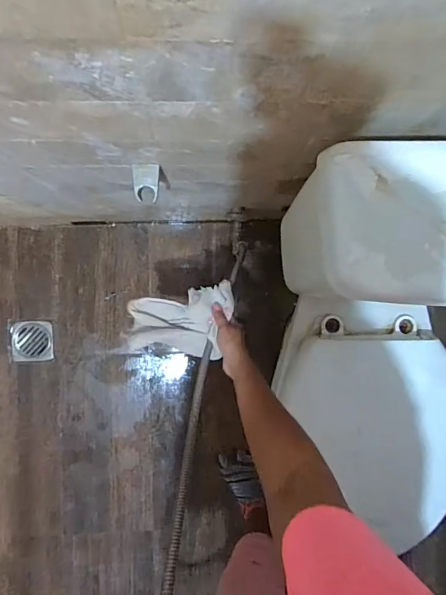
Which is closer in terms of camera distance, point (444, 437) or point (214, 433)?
point (444, 437)

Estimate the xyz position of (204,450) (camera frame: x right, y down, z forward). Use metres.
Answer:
(-0.052, 0.435, 1.160)

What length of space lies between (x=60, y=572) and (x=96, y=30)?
1292mm

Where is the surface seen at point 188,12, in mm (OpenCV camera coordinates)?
(-22, -187, 267)

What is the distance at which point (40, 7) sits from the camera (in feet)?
0.855

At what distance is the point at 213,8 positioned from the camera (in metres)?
0.263

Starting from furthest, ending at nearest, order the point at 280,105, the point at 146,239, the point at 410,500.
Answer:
the point at 146,239
the point at 410,500
the point at 280,105

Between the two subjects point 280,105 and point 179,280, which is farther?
point 179,280

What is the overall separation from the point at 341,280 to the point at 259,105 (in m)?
0.198

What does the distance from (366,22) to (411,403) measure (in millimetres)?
675

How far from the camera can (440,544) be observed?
4.109ft

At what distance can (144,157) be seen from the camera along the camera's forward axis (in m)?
0.560

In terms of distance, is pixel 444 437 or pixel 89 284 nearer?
pixel 444 437

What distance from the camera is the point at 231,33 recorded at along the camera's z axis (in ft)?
0.957

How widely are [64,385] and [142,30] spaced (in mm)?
1014

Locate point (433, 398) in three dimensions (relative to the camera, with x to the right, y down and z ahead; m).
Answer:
(0.394, 0.190, 0.761)

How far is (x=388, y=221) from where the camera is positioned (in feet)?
1.372

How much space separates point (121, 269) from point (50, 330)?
0.853 ft

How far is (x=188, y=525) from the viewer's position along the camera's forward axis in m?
1.139

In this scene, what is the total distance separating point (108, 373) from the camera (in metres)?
1.127

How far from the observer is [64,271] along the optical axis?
1111mm

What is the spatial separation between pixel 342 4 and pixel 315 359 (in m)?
0.615

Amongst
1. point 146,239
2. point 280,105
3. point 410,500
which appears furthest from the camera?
point 146,239
